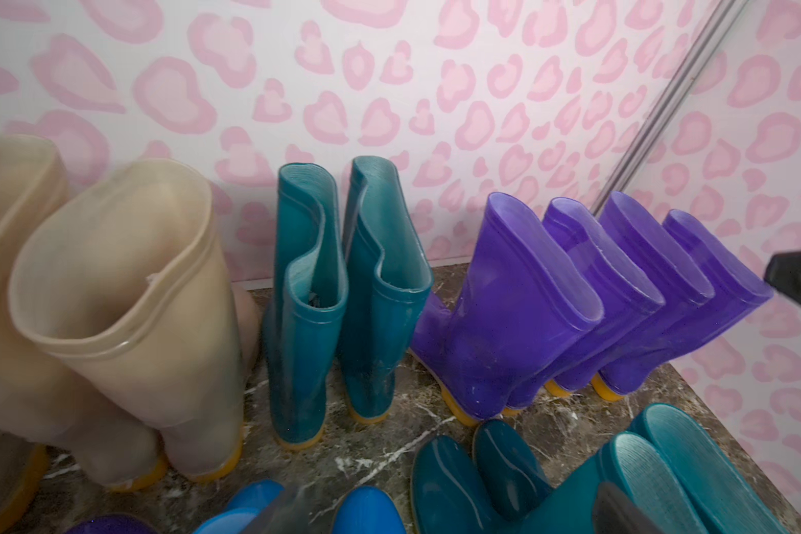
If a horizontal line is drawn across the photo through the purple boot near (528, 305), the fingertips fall below it.
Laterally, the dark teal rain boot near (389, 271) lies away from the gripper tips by 0.04m to the left.
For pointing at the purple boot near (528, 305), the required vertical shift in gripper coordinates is down.
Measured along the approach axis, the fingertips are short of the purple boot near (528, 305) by 0.23m.
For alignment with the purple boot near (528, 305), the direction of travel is right.
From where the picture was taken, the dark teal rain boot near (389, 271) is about 0.25m away.
